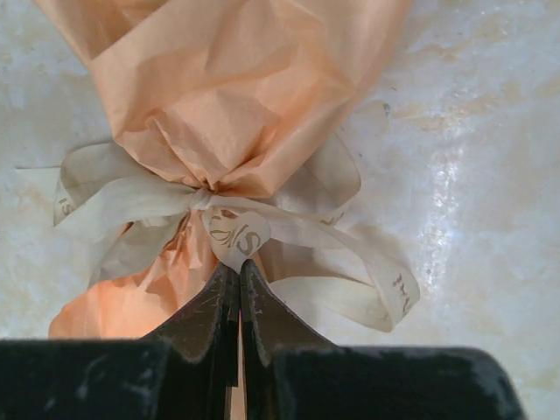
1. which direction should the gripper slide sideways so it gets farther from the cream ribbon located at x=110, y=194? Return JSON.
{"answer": "right"}
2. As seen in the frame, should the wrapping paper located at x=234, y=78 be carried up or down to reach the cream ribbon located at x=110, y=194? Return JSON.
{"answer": "down"}
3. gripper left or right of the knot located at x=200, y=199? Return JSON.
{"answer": "right"}
